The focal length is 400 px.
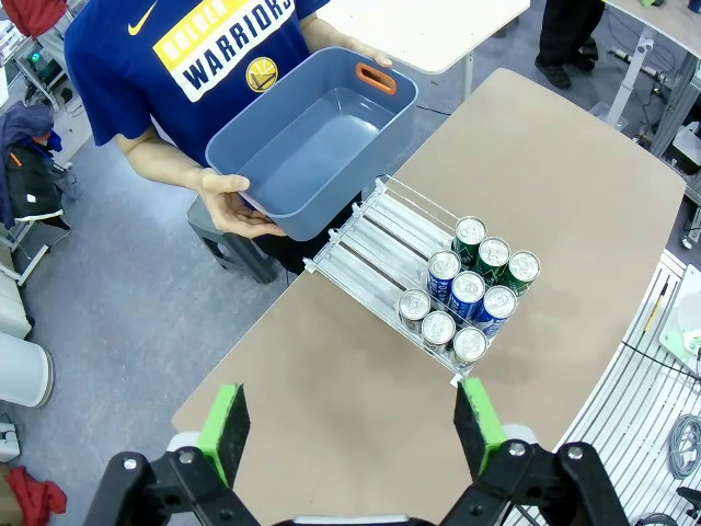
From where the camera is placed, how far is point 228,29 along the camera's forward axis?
0.512 m

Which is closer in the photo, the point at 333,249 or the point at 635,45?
the point at 333,249

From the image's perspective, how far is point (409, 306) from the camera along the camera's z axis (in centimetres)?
61.0

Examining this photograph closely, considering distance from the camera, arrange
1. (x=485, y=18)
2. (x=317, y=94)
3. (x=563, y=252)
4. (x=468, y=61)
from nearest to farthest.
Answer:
(x=317, y=94)
(x=563, y=252)
(x=485, y=18)
(x=468, y=61)

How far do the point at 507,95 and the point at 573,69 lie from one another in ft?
5.785

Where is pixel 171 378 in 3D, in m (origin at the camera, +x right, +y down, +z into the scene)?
(-0.855, 0.534, 1.687)

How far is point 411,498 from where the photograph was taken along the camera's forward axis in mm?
604

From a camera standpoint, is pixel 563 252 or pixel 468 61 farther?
pixel 468 61

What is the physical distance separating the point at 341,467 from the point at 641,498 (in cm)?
69.3

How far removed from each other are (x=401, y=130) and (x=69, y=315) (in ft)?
7.545

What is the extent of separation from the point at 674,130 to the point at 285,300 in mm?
1904

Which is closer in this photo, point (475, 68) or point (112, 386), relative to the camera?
point (112, 386)

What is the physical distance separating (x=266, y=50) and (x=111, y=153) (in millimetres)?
2475

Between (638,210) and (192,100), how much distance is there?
923 millimetres

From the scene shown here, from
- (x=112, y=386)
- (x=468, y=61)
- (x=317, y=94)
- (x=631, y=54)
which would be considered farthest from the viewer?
(x=631, y=54)

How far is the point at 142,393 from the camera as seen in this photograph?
167.4cm

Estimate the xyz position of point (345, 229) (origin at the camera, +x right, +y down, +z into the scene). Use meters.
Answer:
(-0.013, -0.075, 0.811)

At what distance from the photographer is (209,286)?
72.90 inches

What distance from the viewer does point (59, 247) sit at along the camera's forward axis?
2.159 m

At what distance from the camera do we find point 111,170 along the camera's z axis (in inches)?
92.27

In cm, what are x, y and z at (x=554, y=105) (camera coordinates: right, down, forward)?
(51.6, -40.7, 85.6)

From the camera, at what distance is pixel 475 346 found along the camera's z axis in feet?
1.862

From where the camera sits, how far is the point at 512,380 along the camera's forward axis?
65.1 centimetres
